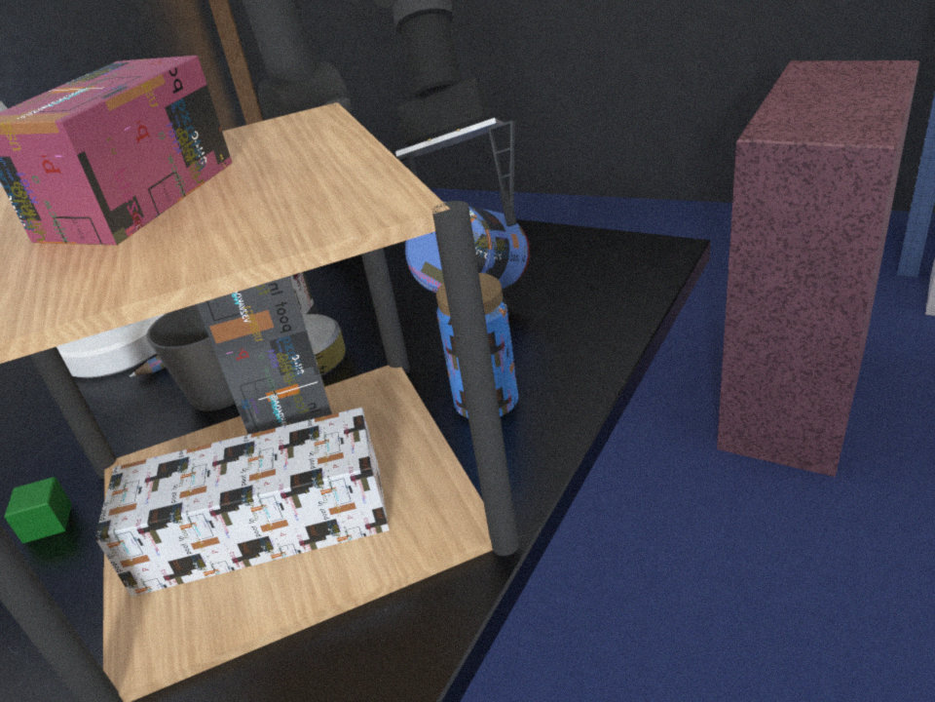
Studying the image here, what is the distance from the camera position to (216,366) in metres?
0.74

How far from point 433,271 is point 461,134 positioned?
152 mm

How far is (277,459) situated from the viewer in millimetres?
574

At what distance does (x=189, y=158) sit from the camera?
1.623 ft

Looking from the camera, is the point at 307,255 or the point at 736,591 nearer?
the point at 307,255

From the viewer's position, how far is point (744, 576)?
1.63 metres

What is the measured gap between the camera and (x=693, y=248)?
0.91 m

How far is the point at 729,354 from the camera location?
176.7 cm

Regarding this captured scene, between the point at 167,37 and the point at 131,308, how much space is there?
3.56 m

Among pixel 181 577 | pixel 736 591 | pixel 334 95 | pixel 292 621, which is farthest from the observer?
pixel 736 591

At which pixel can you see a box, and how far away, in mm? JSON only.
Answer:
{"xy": [242, 502], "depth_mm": 544}

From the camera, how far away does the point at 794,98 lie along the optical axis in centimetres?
162.7

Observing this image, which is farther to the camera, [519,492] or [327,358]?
[327,358]

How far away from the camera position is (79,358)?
32.93 inches

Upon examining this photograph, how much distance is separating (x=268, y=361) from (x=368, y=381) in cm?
16.3

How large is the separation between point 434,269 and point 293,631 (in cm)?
35.5

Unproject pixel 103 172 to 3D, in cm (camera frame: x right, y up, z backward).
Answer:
(-20.6, 10.1, -43.0)

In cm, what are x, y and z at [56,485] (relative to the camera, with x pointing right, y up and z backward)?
(-35.8, -11.7, -66.0)
